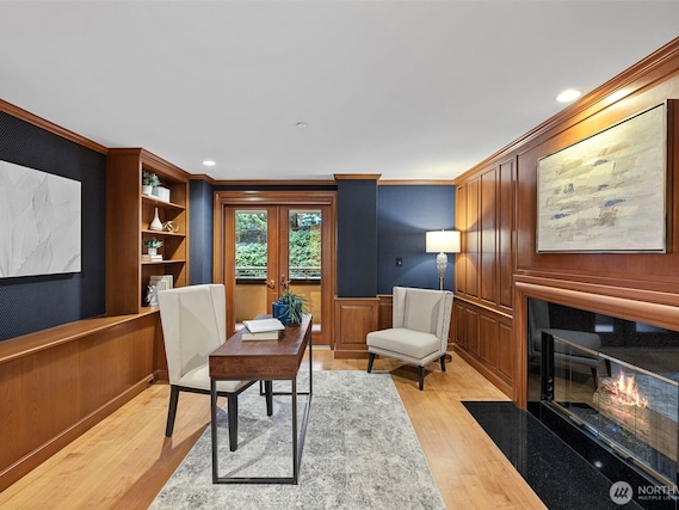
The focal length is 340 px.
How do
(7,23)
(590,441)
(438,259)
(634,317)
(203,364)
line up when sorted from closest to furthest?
1. (7,23)
2. (634,317)
3. (590,441)
4. (203,364)
5. (438,259)

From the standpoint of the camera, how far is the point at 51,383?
2397 mm

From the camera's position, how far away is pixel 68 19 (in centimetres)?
148

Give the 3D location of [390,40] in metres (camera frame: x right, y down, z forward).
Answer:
(0.25, -1.04, 1.64)

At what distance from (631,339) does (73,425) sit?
3875 mm

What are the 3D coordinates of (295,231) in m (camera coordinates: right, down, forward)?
(-0.65, -0.36, 5.00)

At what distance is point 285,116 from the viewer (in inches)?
101

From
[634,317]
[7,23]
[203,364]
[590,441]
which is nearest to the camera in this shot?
[7,23]

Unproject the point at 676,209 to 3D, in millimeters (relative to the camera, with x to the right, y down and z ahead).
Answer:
(1674, -227, 1694)

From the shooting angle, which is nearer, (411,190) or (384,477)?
(384,477)

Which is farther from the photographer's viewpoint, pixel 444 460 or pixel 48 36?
pixel 444 460

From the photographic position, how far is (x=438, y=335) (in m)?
3.82

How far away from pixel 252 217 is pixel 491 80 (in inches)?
147

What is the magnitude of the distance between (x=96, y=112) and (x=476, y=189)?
153 inches

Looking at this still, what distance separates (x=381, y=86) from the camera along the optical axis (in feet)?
6.88

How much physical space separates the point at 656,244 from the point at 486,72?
1281mm

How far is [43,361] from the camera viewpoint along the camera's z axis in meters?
2.33

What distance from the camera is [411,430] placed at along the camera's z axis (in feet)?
8.90

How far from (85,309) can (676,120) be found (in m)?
4.44

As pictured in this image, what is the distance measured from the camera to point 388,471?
221 centimetres

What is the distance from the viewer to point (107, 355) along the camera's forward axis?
2989 millimetres

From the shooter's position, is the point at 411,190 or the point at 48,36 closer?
the point at 48,36

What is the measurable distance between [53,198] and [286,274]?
2845 millimetres
